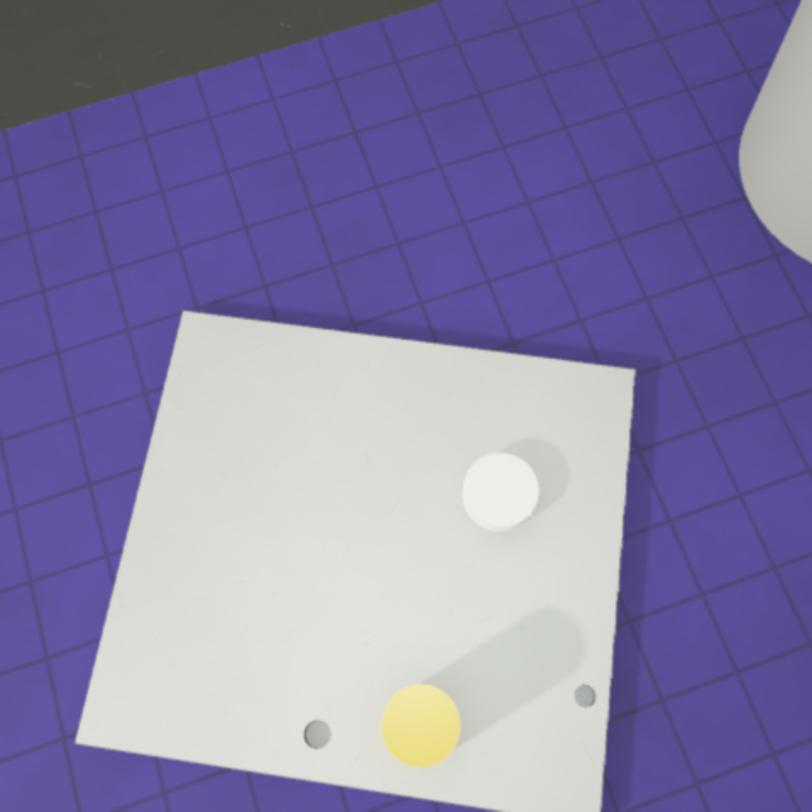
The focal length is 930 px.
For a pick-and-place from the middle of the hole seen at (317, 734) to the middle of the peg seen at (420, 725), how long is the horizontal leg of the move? 4.1 cm.
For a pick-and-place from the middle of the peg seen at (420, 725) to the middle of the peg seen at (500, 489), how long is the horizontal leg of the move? 9.7 cm.
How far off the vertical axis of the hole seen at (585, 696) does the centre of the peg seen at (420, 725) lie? 6.5 cm.
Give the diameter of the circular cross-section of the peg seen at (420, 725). 2.8 cm.
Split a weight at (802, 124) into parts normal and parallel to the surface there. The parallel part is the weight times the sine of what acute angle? 88 deg.
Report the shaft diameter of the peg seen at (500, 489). 3.1 cm.
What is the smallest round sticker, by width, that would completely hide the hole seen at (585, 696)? 0.9 cm.
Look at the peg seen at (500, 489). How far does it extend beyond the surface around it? 1.0 cm.
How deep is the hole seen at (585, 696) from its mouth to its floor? 0.8 cm.
